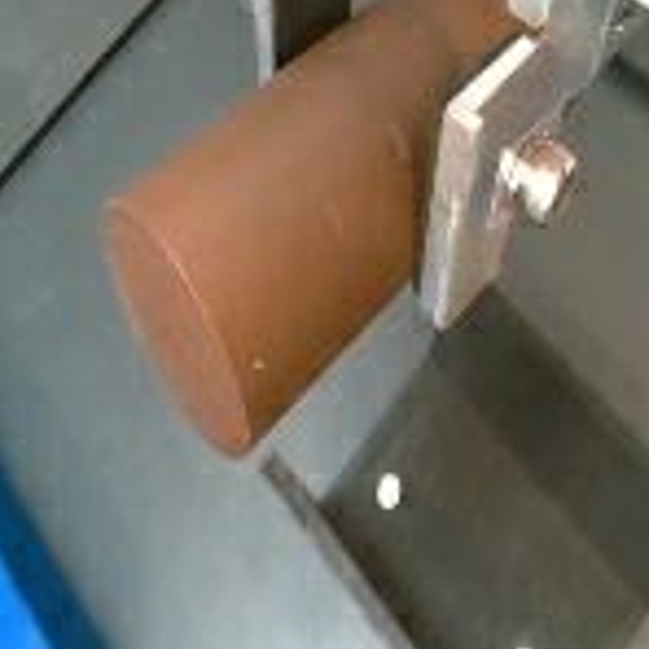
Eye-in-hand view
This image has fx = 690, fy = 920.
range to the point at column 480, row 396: 29.8 cm
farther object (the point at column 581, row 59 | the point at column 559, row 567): The point at column 559, row 567
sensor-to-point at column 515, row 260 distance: 32.6 cm
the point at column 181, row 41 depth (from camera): 41.7 cm
